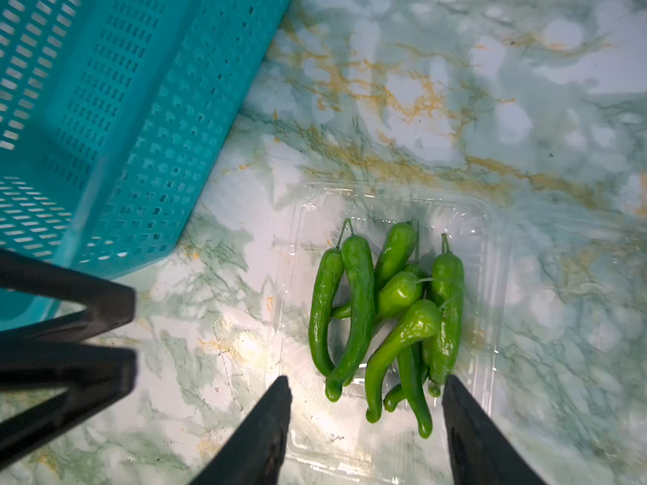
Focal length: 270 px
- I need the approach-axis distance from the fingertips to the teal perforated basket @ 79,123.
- About 242 mm
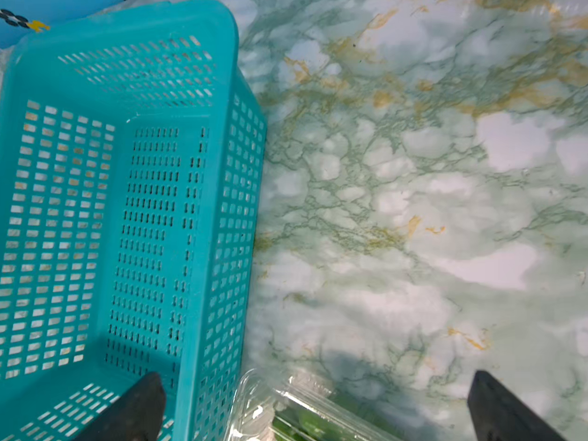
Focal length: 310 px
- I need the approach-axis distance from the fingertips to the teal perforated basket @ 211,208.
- About 116 mm
